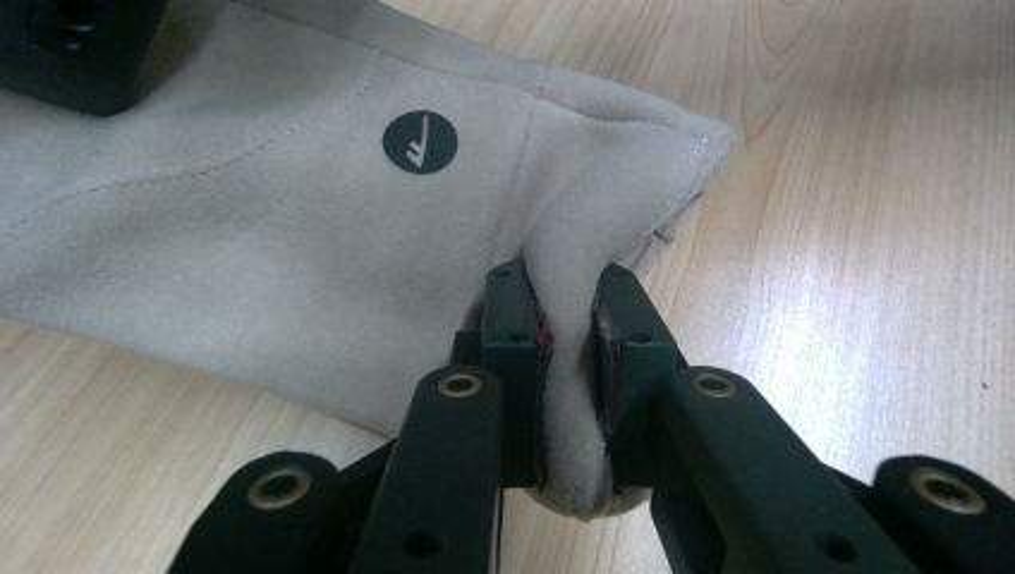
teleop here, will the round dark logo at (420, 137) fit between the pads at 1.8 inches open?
yes
